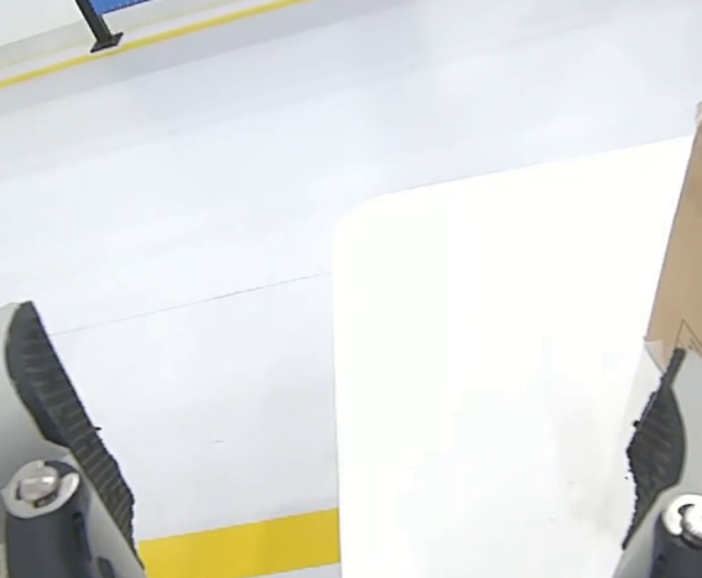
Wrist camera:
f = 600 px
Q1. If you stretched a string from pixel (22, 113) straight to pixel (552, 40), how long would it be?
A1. 2.15 m

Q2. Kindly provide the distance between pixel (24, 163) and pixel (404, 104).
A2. 1.42 m

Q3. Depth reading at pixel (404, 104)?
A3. 1.94 m

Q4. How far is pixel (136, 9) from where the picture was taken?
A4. 2.88 m

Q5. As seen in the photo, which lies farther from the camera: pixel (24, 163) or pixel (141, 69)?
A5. pixel (141, 69)

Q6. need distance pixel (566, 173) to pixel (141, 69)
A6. 2.52 m

